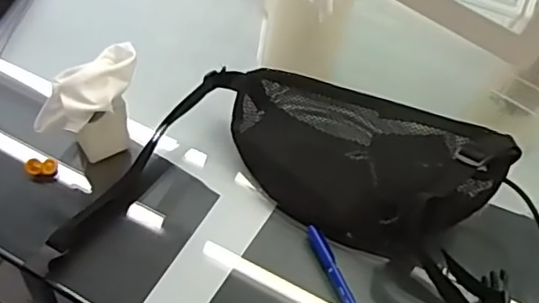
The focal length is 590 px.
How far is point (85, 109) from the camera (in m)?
0.605
